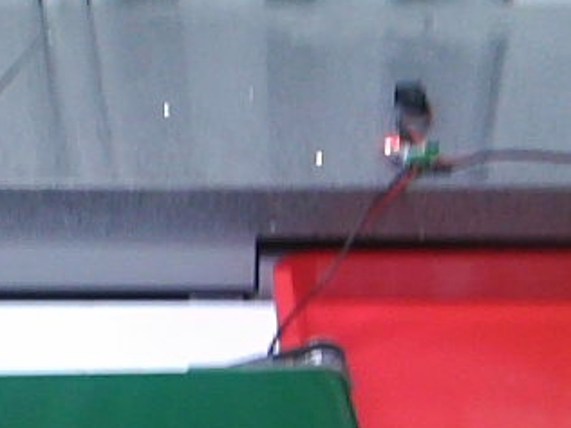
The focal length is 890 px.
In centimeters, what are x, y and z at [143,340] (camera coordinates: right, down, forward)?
(-9.3, 8.3, 57.6)

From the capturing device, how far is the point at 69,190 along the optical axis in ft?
1.861

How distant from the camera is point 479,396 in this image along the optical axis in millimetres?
531

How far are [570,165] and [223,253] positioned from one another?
24.0 cm

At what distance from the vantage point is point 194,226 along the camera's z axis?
0.585 m

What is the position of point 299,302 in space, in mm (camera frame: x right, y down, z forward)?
(9, 58, 585)

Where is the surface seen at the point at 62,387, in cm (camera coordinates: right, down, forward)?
(-10.4, 8.1, 40.5)

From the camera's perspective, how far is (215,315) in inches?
23.93

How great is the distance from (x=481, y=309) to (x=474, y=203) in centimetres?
8.0

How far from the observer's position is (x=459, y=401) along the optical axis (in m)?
0.525

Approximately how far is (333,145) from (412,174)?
3.08 inches

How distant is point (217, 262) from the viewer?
2.021 feet

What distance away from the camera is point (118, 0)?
1.226m

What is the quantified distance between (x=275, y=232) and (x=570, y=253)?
0.200 meters

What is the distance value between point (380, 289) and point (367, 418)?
0.436ft

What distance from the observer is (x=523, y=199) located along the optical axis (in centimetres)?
59.0

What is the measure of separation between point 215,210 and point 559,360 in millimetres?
235

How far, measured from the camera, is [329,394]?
0.410 m
